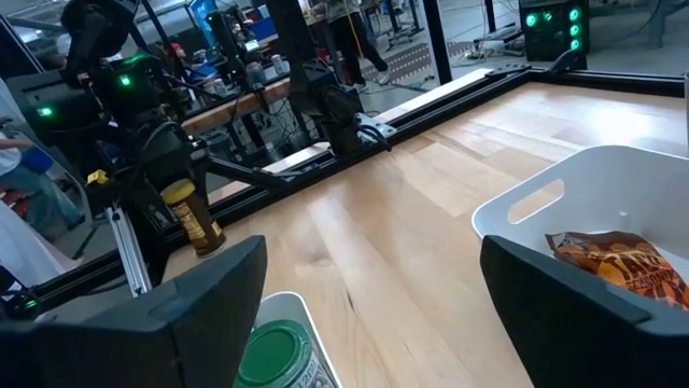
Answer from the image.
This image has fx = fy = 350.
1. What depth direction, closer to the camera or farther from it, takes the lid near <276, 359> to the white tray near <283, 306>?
Farther
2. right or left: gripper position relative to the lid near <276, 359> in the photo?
Right
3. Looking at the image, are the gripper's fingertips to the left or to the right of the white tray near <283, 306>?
Right
